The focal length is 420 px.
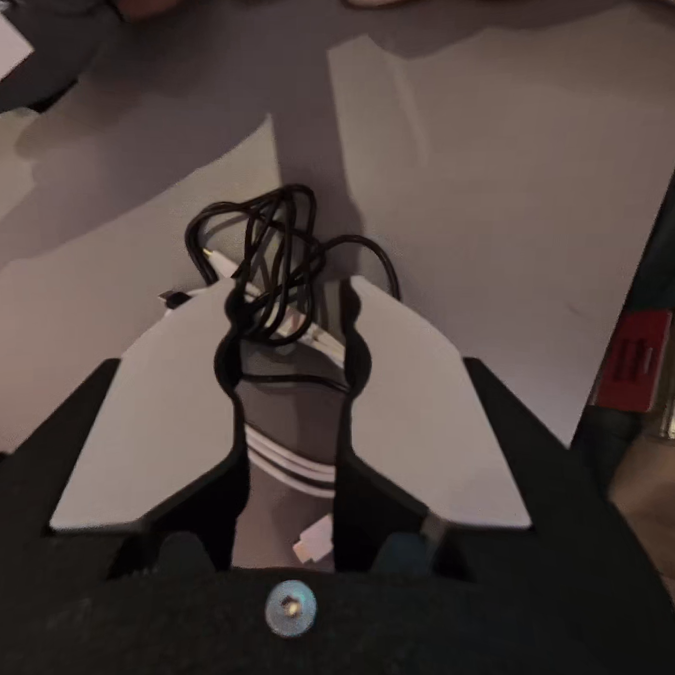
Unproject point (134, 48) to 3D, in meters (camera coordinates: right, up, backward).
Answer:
(-0.106, 0.151, -0.202)

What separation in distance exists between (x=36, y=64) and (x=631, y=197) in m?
0.230

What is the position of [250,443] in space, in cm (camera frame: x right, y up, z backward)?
(-4.0, -4.7, -18.7)

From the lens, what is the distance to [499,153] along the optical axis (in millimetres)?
180

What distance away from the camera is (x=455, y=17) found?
18.3 centimetres

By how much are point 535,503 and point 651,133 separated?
0.175m

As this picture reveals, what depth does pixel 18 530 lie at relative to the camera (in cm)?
5.8

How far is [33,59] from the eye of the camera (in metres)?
0.137

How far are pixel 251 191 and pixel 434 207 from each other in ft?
0.274

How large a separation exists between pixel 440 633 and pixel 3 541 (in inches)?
2.32

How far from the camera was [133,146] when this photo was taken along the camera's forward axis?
201mm

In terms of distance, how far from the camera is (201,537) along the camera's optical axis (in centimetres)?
7.1

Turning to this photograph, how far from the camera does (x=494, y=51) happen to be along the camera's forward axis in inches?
7.14

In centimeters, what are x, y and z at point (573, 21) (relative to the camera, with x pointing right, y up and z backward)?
(9.6, 13.1, -17.8)

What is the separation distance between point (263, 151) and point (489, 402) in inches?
6.32

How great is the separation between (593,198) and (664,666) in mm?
166

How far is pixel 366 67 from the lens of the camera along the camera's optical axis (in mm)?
188

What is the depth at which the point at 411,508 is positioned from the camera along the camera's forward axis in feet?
0.220
